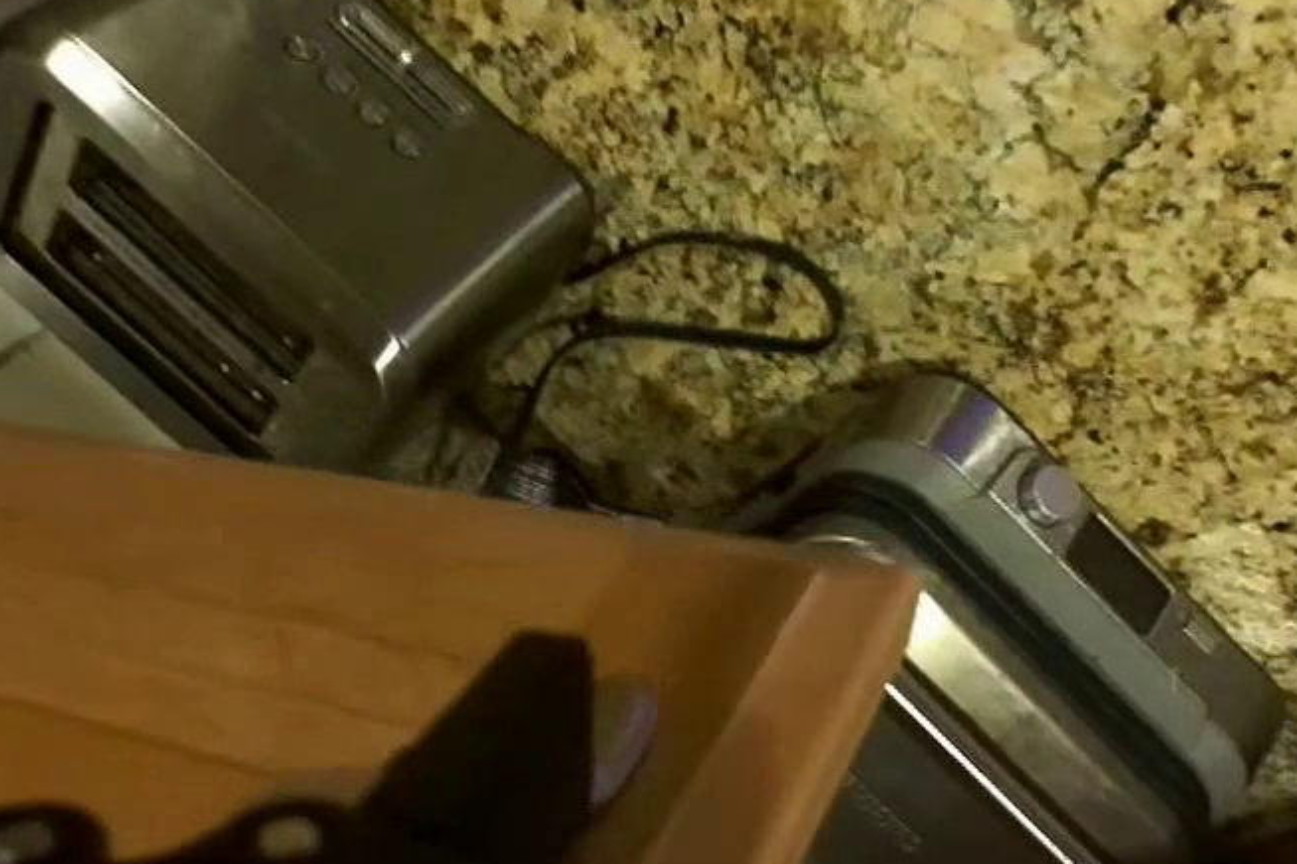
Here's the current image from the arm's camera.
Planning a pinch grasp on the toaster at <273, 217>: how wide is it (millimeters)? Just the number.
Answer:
253
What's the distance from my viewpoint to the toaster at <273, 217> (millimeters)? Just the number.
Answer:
684
